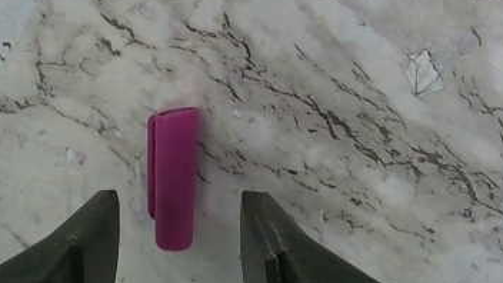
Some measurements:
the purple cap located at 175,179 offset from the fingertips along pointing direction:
0.008 meters
